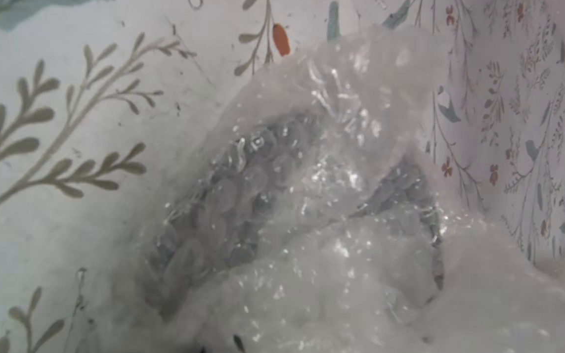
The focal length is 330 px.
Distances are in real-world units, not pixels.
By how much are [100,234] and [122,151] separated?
22 mm

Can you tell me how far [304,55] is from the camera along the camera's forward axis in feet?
0.441

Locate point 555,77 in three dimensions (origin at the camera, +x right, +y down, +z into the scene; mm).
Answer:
(269, -94, 393)

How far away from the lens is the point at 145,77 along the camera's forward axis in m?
0.090

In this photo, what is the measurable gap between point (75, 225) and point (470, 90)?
256 mm

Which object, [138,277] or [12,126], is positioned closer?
[12,126]

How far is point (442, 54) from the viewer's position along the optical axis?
0.720ft

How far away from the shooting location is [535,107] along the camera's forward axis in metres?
0.354

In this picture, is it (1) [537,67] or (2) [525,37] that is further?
(1) [537,67]

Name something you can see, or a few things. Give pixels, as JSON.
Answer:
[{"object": "glossy black round plate", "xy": [238, 197]}]

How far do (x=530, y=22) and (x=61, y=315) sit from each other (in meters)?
0.398

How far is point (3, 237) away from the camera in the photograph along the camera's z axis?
6.8cm

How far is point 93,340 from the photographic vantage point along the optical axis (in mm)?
84

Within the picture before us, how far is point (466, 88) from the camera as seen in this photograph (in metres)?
0.247

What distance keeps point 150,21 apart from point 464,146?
0.224 meters

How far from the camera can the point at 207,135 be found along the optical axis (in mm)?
106

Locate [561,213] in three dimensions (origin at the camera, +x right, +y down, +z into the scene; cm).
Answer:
(30.5, 3.8, 44.0)

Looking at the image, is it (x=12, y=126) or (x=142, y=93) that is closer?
(x=12, y=126)
